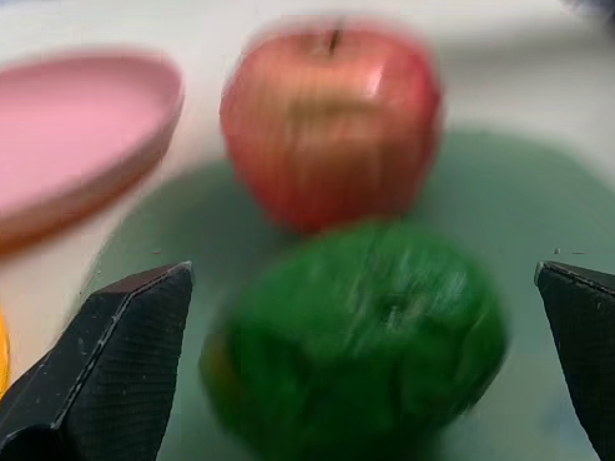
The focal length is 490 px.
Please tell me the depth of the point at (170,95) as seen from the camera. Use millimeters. About 278 mm.
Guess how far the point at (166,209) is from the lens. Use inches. Roughly 8.6 in from the viewpoint.
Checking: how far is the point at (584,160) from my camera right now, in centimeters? 20.2 cm.
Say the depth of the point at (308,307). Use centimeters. Estimated at 9.3 cm.
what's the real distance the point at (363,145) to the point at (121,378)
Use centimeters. Roughly 9.9 cm.
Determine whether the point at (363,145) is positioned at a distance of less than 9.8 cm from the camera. no
